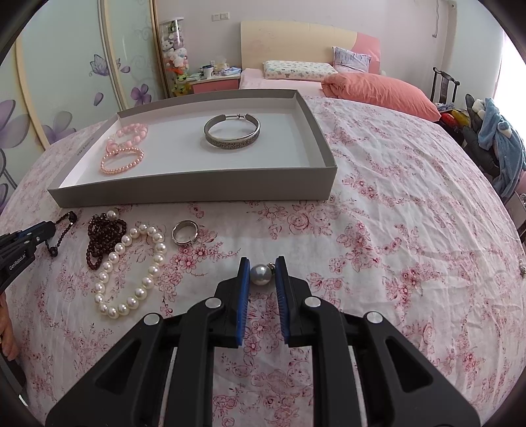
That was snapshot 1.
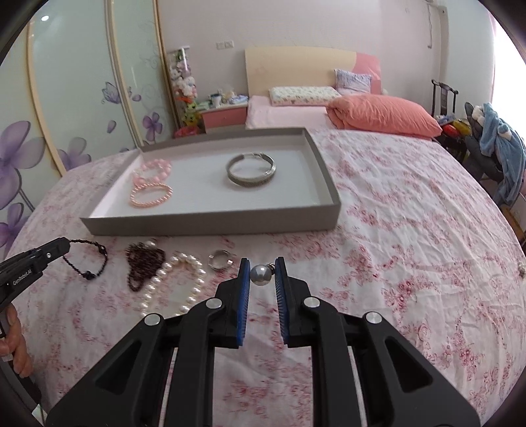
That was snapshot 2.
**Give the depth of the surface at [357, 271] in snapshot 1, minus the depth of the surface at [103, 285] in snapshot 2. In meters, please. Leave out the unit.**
-0.04

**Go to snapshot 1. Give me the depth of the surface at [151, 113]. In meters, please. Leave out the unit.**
0.28

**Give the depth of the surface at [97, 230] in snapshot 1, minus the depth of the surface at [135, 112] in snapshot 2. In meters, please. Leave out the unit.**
-1.15

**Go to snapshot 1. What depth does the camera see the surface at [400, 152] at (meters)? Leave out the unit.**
0.22

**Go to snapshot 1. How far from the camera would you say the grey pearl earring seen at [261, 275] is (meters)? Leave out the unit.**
0.12

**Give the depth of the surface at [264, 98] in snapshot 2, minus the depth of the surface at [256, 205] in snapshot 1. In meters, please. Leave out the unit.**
1.62

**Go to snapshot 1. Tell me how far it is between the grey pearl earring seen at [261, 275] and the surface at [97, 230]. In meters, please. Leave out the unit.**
0.16

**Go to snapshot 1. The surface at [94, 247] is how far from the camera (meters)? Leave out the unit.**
0.13

